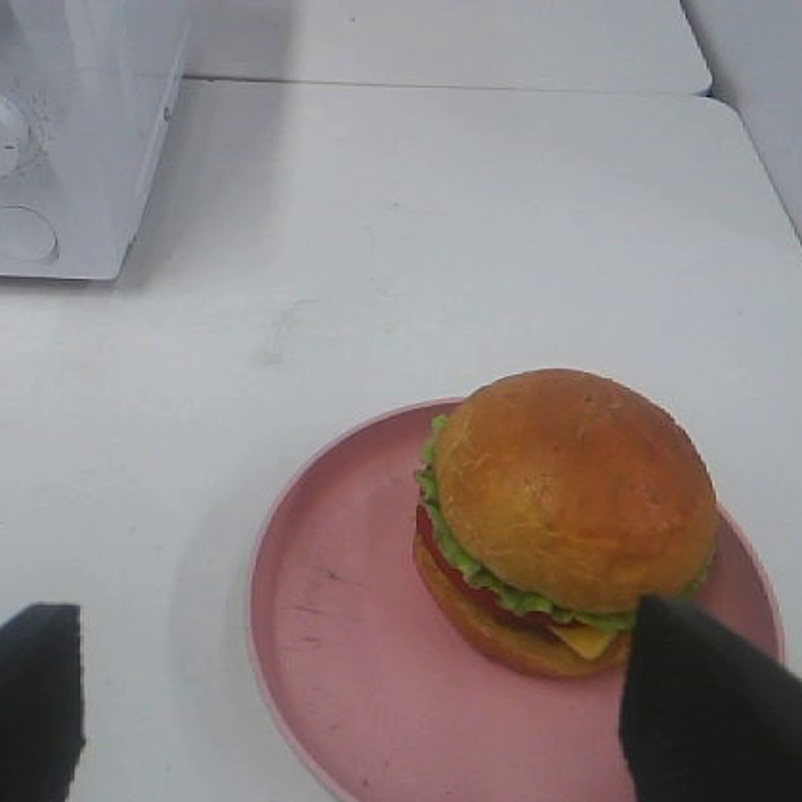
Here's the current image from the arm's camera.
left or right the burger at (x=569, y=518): right
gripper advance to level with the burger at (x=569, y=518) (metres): 0.183
